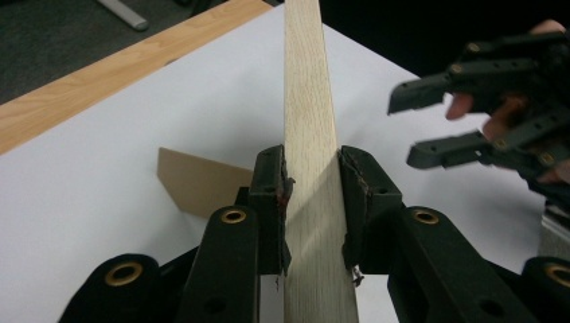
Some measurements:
The spot at pixel (477, 159) from the spot at pixel (515, 42), distance, in meters? Answer in a sentence.
Answer: That's roughly 0.085 meters.
Can you tell how far the spot at pixel (459, 197) is from the camera, in meters? Tell me briefly.
Answer: Depth: 0.354 meters.
Tell me how far it is between the spot at pixel (213, 137) and the spot at pixel (459, 197). In meters, please. Answer in a sentence.
Answer: I'd say 0.304 meters.
Is the spot at pixel (515, 42) nearer the camera than the spot at pixel (213, 137), or is it the reverse? Answer in a sentence.
Answer: The spot at pixel (515, 42) is closer.
Are the camera and the spot at pixel (121, 47) separated by more than 0.8 meters?
Answer: yep
